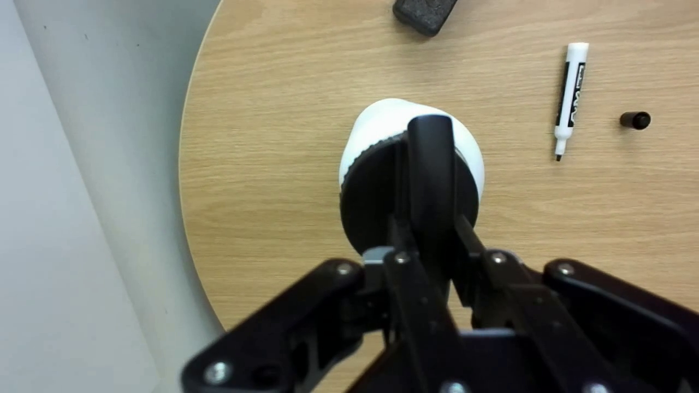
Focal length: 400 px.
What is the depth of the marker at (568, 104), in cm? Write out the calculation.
Actual size ≈ 11.7 cm
Opposite edges: (560, 160), (578, 42)
Size in pixels = sqrt((578 - 560)^2 + (160 - 42)^2) = 119 px
Distance from the camera = focal length * actual size / size in pixels = 400 * 11.7 / 119 = 39.3 cm
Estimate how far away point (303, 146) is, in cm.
43.4
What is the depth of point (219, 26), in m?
0.40
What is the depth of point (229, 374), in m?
0.08
